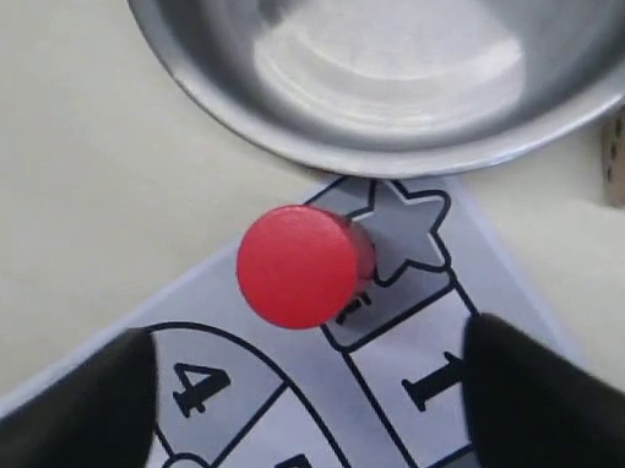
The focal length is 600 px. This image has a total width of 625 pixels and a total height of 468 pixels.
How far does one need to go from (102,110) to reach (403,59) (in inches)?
4.59

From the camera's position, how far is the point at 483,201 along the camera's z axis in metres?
0.21

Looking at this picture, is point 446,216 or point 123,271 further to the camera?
point 123,271

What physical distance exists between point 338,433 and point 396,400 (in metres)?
0.02

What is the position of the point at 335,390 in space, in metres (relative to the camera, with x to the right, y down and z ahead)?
(0.008, 0.055, 0.216)

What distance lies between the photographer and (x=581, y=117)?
0.523 ft

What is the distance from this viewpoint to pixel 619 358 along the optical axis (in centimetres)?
19.9

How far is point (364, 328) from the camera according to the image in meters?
0.21

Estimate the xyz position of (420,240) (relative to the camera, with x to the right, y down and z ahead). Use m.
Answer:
(0.037, 0.002, 0.211)

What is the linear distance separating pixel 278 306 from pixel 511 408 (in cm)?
7.6

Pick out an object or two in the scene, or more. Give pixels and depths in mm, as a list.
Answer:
- board [262,446]: 220 mm
- steel bowl [384,152]: 173 mm

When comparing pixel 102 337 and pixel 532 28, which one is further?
pixel 102 337

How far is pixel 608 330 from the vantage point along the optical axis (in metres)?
0.20

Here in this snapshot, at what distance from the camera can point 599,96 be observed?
6.25 inches

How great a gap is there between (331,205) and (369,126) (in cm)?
3.1

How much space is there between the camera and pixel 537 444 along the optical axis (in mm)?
91

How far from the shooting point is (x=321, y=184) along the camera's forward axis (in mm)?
218

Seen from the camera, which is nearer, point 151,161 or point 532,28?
point 532,28
